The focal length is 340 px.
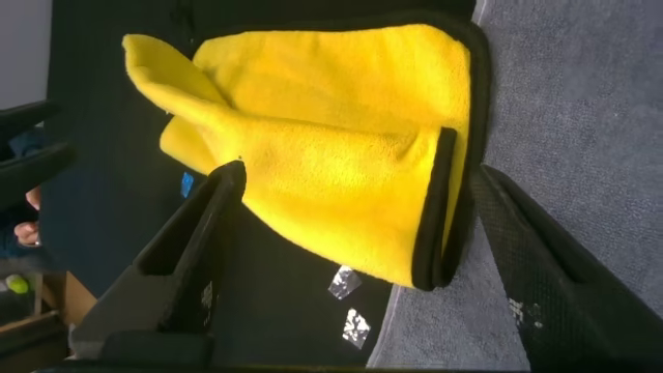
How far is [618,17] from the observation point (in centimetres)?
16.2

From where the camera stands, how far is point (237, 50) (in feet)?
0.94

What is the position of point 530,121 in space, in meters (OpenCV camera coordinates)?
(0.112, -0.038, 0.186)

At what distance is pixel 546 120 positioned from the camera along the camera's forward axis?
181 mm

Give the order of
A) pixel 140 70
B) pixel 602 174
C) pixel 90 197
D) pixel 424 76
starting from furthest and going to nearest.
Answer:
pixel 90 197 > pixel 140 70 > pixel 424 76 > pixel 602 174

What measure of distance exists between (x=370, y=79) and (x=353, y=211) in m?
0.09

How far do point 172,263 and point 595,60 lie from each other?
0.21m

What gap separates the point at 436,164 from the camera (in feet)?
0.63

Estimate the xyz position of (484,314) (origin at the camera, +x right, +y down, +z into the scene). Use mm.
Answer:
(96, 77, 207)

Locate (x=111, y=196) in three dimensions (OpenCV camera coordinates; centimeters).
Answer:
(-28.3, 0.8, 43.3)

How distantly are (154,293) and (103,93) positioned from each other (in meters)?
0.46

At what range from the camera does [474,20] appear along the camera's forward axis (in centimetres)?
20.3

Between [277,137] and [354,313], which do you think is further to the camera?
[354,313]

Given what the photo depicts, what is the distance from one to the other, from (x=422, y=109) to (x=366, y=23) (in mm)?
78

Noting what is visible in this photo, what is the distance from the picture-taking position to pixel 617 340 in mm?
65

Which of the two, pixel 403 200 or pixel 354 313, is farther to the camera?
pixel 354 313

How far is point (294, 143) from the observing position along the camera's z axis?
0.22 metres

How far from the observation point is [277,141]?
0.22 metres

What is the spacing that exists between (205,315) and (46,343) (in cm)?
260.2

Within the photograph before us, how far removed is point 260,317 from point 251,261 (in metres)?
0.05

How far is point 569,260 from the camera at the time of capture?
0.09 meters

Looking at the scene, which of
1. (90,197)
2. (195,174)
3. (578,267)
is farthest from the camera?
(90,197)

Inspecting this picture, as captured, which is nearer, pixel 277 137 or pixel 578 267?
pixel 578 267
